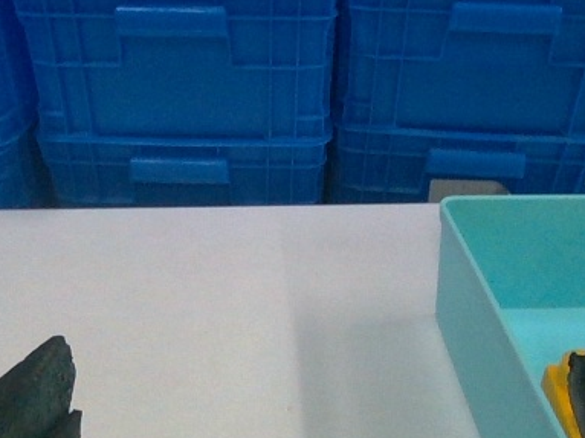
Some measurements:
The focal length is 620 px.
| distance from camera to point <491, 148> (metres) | 0.684 |
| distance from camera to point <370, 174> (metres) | 0.709 |
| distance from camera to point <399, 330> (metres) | 0.473 |
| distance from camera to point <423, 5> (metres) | 0.608 |
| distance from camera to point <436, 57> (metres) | 0.634 |
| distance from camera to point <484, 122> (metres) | 0.672 |
